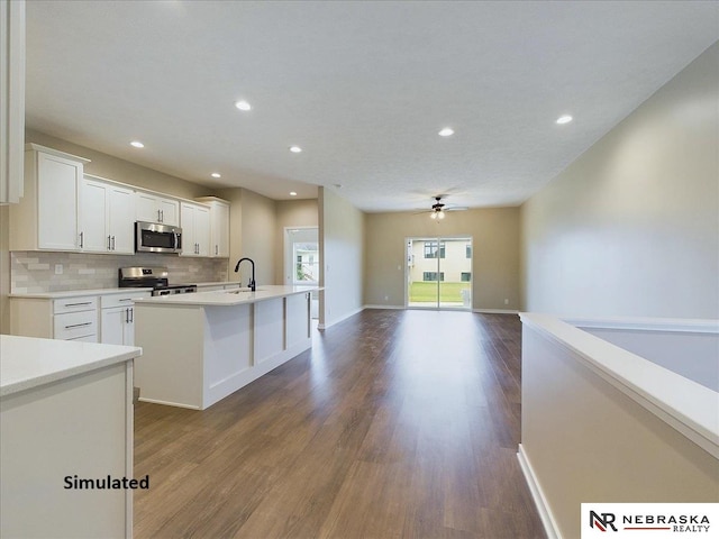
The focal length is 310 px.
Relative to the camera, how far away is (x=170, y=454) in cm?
203

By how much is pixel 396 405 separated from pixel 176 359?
1.97 m

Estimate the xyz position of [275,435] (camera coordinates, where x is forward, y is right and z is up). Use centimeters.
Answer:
(227, -61, -121)

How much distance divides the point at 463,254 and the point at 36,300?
8.27 meters

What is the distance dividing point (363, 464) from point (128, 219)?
4462 millimetres

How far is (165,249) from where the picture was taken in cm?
483

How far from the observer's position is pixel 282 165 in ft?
15.5

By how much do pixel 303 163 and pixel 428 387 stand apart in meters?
3.46

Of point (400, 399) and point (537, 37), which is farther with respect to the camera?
point (400, 399)

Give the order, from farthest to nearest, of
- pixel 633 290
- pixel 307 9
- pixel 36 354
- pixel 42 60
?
pixel 633 290
pixel 42 60
pixel 307 9
pixel 36 354

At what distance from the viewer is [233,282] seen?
19.7 feet

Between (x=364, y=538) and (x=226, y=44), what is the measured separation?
116 inches

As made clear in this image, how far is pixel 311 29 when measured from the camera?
1.96 meters

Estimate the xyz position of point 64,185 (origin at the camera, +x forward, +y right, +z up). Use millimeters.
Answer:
(3564, -3363, 955)

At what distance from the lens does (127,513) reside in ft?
3.68

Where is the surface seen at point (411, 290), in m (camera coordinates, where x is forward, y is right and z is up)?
(8.99, 1.50, -0.60)

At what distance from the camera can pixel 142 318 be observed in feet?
9.35

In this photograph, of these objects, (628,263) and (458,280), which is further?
(458,280)

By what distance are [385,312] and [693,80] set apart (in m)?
6.70

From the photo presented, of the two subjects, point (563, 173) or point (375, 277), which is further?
point (375, 277)

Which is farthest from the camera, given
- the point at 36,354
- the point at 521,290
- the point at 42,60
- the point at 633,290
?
the point at 521,290

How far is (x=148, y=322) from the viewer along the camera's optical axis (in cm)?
283

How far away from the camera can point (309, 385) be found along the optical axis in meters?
3.22
